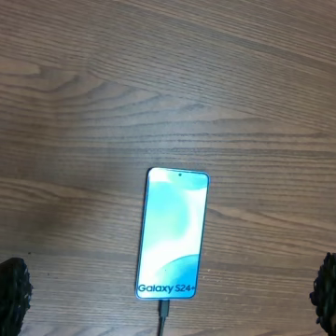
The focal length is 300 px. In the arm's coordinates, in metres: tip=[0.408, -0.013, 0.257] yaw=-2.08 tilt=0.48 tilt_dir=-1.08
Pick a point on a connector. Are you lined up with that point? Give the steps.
Connector: at (162, 306)
Spot straight below the gripper: (114, 184)
Offset right in the image: about 0.059 m
Offset up in the image: about -0.150 m
Image right, in the arm's axes = (cos(yaw), sin(yaw)) = (cos(-2.08), sin(-2.08)) = (-0.487, -0.873)
Image up, in the arm's axes = (-sin(yaw), cos(yaw)) = (0.873, -0.487)
Move = offset right * image right + offset up * image up = 0.059 * (-0.487, -0.873) + (-0.150) * (0.873, -0.487) = (-0.160, 0.022) m
Goal = tip + move = (0.408, -0.013) + (-0.160, 0.022) = (0.248, 0.009) m
Distance to move = sqrt((-0.160)^2 + 0.022^2) = 0.162 m
Lined up (within 0.02 m)? 0.162 >= 0.02, so no
